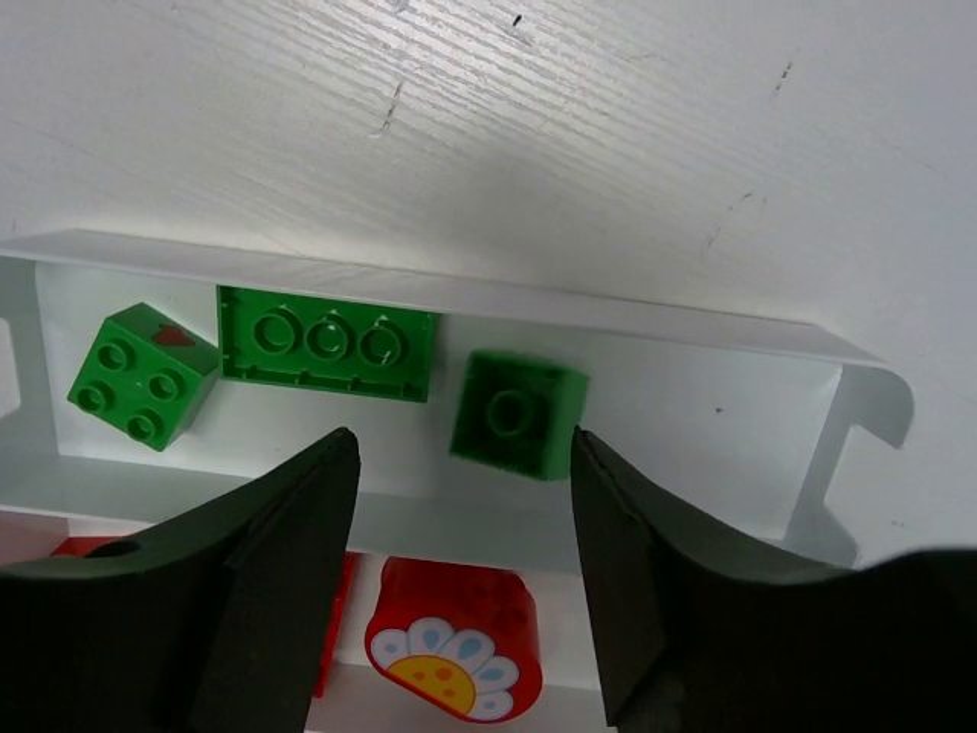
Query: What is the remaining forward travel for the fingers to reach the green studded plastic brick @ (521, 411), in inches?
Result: 0.8 inches.
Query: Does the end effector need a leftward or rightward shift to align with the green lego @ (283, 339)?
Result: Left.
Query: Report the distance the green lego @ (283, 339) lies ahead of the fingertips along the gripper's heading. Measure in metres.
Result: 0.042 metres.
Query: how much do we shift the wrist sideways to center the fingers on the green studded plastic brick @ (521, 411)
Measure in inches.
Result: 0.6 inches right.
